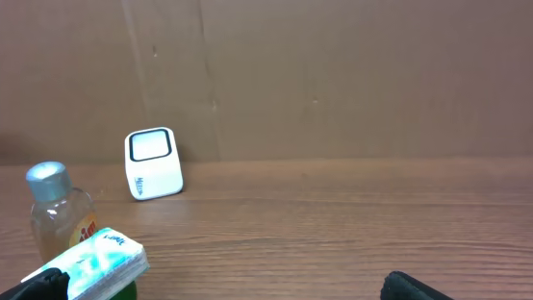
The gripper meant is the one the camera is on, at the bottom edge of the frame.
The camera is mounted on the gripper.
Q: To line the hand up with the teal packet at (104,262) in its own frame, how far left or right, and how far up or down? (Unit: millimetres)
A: Go 94 mm to the left and 84 mm down.
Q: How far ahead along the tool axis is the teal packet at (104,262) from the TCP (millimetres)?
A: Close to 106 mm.
